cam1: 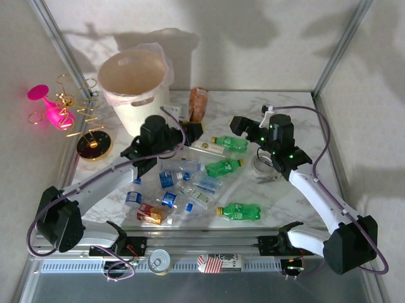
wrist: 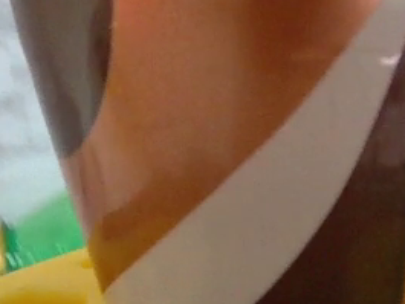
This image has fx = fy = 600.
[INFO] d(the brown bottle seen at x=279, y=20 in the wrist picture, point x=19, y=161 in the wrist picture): 37.5 centimeters
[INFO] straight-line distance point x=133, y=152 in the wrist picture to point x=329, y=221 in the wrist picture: 2.0 centimeters
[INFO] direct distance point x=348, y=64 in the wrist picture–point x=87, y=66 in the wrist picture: 2.5 centimeters
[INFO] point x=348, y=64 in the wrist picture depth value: 5.2 centimeters
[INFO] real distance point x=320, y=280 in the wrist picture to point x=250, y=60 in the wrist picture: 2.2 centimeters
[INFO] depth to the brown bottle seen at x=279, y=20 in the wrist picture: 5.2 centimeters
